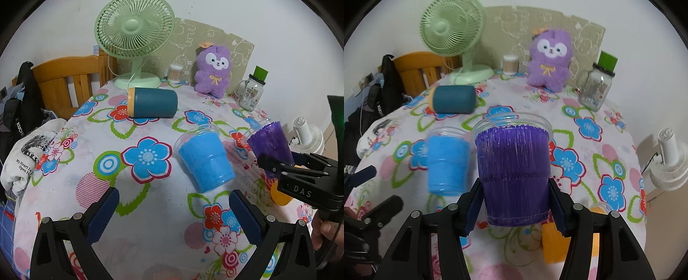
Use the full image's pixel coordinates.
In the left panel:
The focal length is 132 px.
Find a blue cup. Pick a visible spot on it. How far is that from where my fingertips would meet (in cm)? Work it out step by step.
Where the fingertips would meet: at (172, 184), depth ≈ 13.1 cm
Blue cup: at (206, 159), depth ≈ 16.6 cm
Ahead = object depth − fingertip depth = 16.6 − 13.1 = 3.5 cm
Right of the fingertips ≈ 4.3 cm
Down from the fingertips ≈ -2.3 cm
Distance = √(ahead² + right² + down²) = √(3.5² + 4.3² + (-2.3)²) = 6.0 cm
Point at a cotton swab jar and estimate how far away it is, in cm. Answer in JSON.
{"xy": [175, 73], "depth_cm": 45.3}
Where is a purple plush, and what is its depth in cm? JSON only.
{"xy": [212, 69], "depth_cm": 39.1}
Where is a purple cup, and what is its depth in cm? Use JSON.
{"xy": [270, 144], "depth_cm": 14.7}
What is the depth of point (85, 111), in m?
0.273
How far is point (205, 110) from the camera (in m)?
0.367
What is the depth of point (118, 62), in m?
0.439
